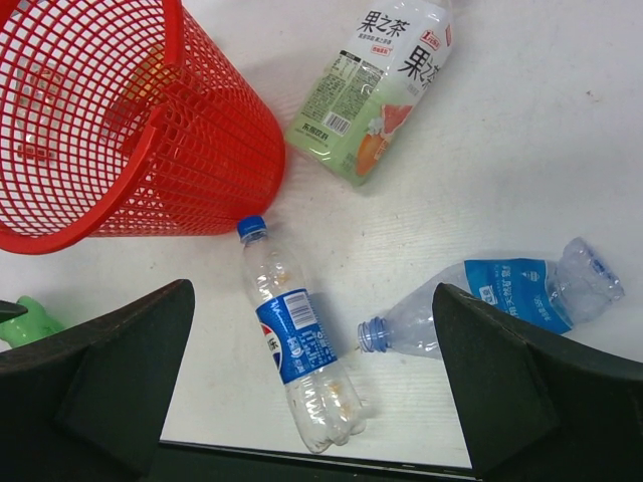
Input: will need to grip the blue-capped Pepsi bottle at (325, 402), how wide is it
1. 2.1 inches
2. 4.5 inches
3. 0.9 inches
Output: 1
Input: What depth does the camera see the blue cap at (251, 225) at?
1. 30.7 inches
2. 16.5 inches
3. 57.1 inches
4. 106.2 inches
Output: 2
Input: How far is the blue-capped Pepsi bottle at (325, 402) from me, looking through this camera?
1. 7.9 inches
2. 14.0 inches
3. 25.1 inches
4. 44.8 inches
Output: 2
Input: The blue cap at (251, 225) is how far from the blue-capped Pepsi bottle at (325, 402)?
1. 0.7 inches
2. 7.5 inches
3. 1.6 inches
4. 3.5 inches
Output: 2
